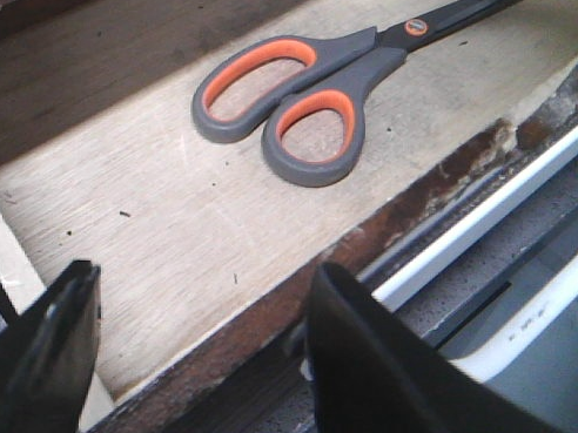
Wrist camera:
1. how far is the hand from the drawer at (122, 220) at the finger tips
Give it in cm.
Approximately 12.3 cm.
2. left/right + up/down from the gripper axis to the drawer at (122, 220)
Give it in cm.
Left 3.1 cm, down 4.2 cm.
